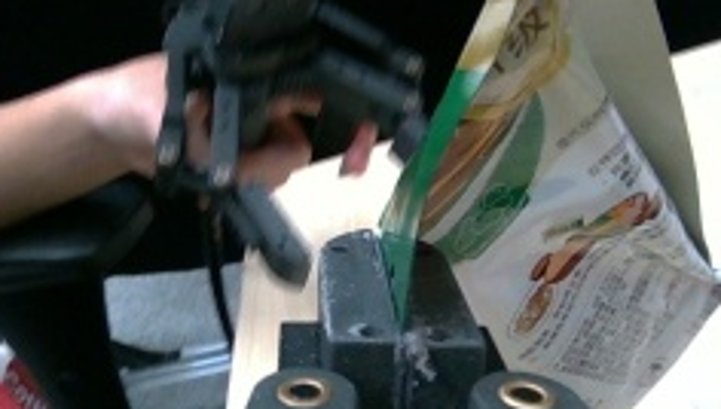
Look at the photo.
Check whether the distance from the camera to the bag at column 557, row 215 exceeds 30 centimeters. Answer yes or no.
no
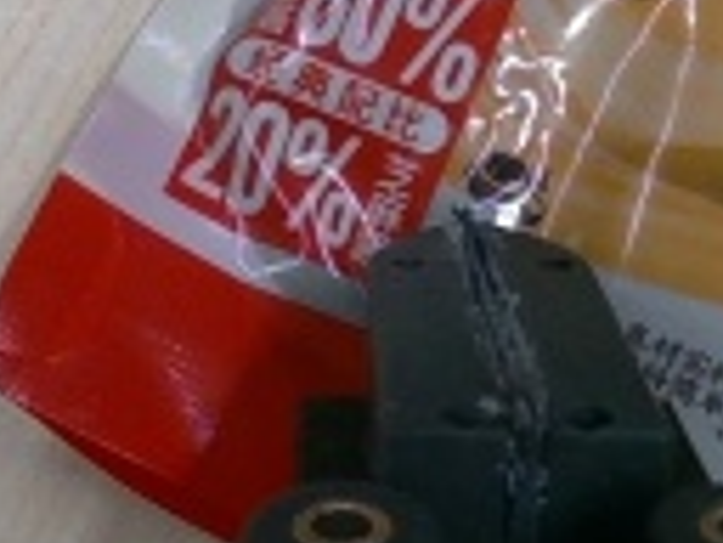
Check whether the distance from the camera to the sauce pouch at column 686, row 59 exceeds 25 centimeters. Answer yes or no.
no
